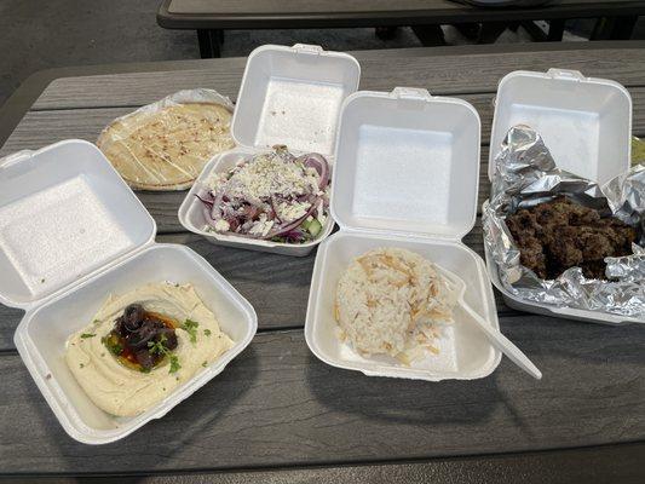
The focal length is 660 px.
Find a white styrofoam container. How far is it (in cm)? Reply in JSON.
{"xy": [409, 213], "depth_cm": 59.9}
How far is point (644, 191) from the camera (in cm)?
54.5
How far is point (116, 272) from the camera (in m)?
0.536
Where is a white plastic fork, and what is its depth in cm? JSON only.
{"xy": [490, 329], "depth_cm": 48.9}
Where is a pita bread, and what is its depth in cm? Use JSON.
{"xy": [166, 144], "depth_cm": 66.6}
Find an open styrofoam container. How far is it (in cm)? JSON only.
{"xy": [85, 266], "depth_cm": 56.8}
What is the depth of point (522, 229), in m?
0.543
